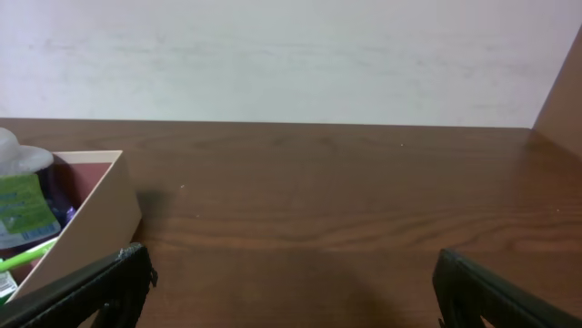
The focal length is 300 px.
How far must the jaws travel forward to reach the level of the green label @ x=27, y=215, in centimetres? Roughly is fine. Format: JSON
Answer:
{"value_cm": 16}
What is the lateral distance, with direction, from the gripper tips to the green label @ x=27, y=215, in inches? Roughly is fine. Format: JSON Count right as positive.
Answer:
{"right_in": -10}
